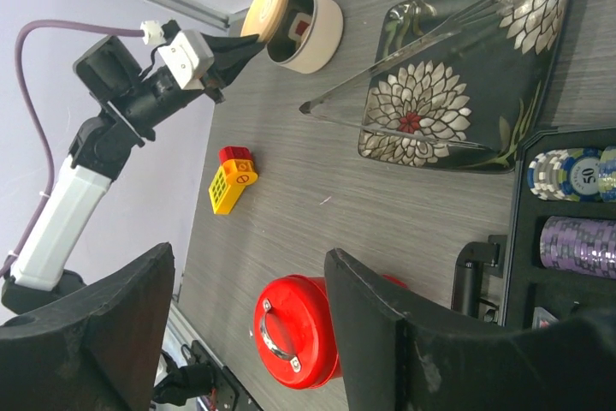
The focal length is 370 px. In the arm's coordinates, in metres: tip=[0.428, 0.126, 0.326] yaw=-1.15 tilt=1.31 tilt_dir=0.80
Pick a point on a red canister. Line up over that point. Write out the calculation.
Red canister: at (291, 321)
Spot straight below the gripper: (507, 276)
Error right in the picture ≈ -0.151 m
Error up in the picture ≈ -0.037 m
Picture right, in the arm's axes = (cos(yaw), sin(yaw)) = (cos(-1.15), sin(-1.15)) = (0.408, -0.913)
Picture up, in the arm's axes = (-sin(yaw), cos(yaw)) = (0.913, 0.408)
Move = error right · picture right + error up · picture up = -0.151 · (0.408, -0.913) + (-0.037) · (0.913, 0.408) = (-0.095, 0.123) m
Goal = tip + move = (0.428, 0.126) + (-0.095, 0.123) = (0.333, 0.249) m
Distance to move = √((-0.095)² + 0.123²) = 0.155 m
Lined up before moving (within 0.02 m)? 0.155 ≥ 0.02, so no
